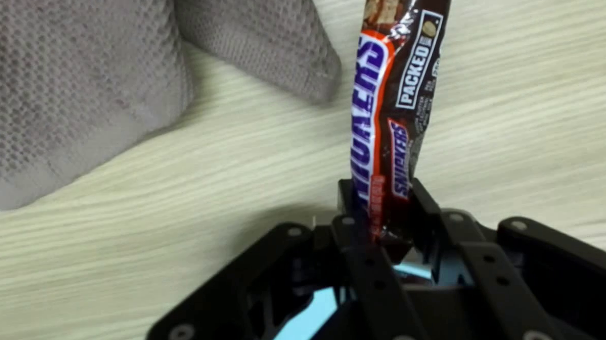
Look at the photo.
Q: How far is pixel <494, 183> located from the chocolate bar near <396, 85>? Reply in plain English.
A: The estimated distance from the chocolate bar near <396, 85> to pixel <494, 183> is 133 mm.
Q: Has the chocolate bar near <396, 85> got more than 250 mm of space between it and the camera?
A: no
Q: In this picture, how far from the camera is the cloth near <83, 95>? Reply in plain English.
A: In this image, the depth of the cloth near <83, 95> is roughly 225 mm.
